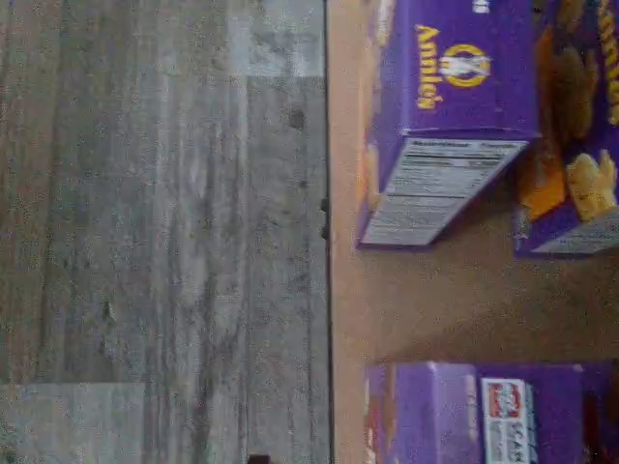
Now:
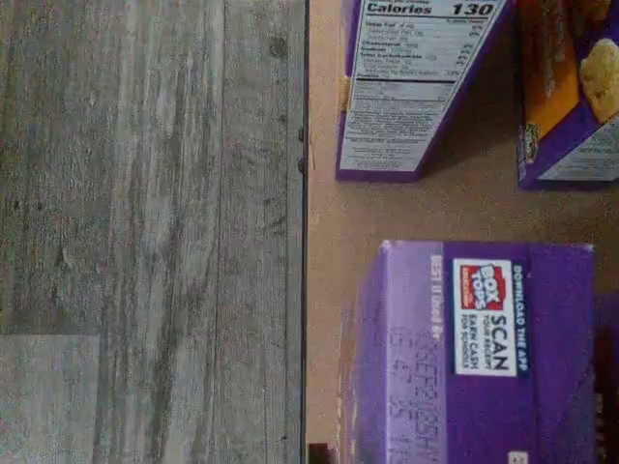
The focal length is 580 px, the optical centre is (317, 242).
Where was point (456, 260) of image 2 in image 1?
[484, 379]
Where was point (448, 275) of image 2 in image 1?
[478, 390]
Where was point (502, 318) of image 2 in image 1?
[519, 424]
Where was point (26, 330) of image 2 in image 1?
[77, 378]
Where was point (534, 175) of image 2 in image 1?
[528, 248]
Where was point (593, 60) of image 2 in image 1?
[576, 169]
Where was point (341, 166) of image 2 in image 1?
[364, 241]
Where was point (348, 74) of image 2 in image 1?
[380, 192]
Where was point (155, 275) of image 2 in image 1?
[191, 327]
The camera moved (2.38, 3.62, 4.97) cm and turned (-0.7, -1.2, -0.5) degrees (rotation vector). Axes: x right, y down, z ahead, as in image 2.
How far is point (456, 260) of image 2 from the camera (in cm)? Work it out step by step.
Same point in image 1: (484, 379)
Lens distortion: small
With the camera's turn undone = (484, 379) rotated by (0.7, 1.2, 0.5) degrees = (496, 374)
Parallax in y = 374 − 260 = 114 px
Pixels from centre = 374 − 242 = 132 px
Depth = (focal length × move down − pixels from centre × move ahead) ÷ parallax = (580 × 3.62 − 132 × 4.97) ÷ 114 = (2099.6 − 656.04) ÷ 114 = 1443.56 ÷ 114 = 12.7 cm
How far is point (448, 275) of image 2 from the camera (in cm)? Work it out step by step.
Same point in image 1: (478, 390)
Lens distortion: small
With the camera's turn undone = (478, 390) rotated by (0.7, 1.2, 0.5) degrees = (489, 385)
Parallax in y = 385 − 275 = 110 px
Pixels from centre = 385 − 242 = 143 px
Depth = (focal length × move down − pixels from centre × move ahead) ÷ parallax = (580 × 3.62 − 143 × 4.97) ÷ 110 = (2099.6 − 710.71) ÷ 110 = 1388.89 ÷ 110 = 12.6 cm
